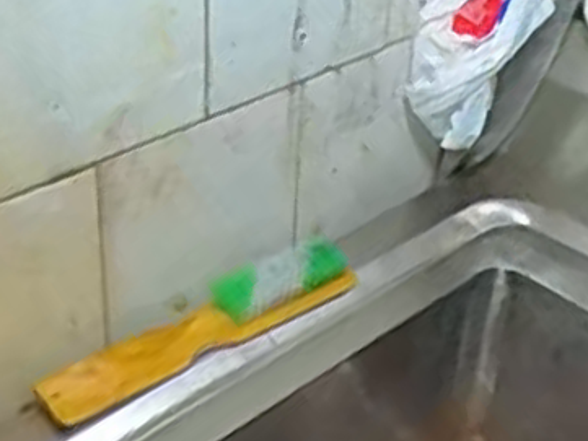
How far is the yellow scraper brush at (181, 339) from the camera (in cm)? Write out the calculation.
Edge pixels: (40, 406), (343, 255)
True size across the view: about 19.3 cm
Size in pixels = sqrt((343 - 40)^2 + (406 - 255)^2) = 339 px
Focal length: about 1000 px
Depth = focal length * true size / size in pixels = 1000 * 19.3 / 339 = 56.9 cm
